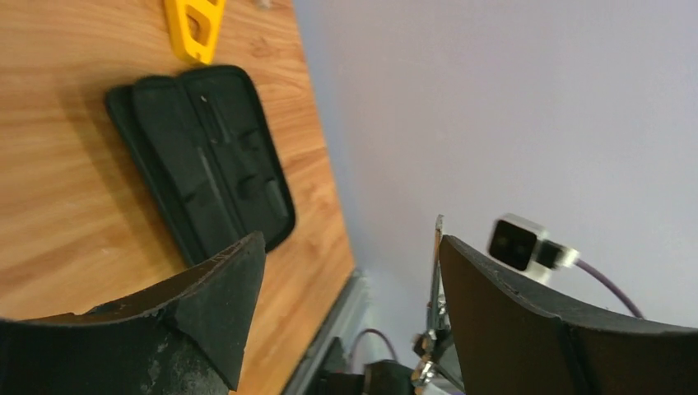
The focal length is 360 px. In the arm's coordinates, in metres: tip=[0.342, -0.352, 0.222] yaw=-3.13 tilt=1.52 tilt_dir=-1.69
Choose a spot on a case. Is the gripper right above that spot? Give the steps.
Case: pixel (188, 117)
Going straight down, the gripper lands at: (28, 290)
Gap right in the image ≈ 0.052 m
Gap up in the image ≈ 0.185 m
Image right, in the arm's axes = (cos(yaw), sin(yaw)) = (cos(-3.13), sin(-3.13)) = (-1.000, -0.012)
Image up, in the arm's axes = (-sin(yaw), cos(yaw)) = (0.012, -1.000)
Move = gap right × image right + gap up × image up = 0.052 × (-1.000, -0.012) + 0.185 × (0.012, -1.000) = (-0.050, -0.186) m
Goal = tip + move = (0.342, -0.352) + (-0.050, -0.186) = (0.292, -0.538) m
Distance to move = √((-0.050)² + (-0.186)²) = 0.193 m
Lined up (within 0.02 m)? 0.193 ≥ 0.02, so no
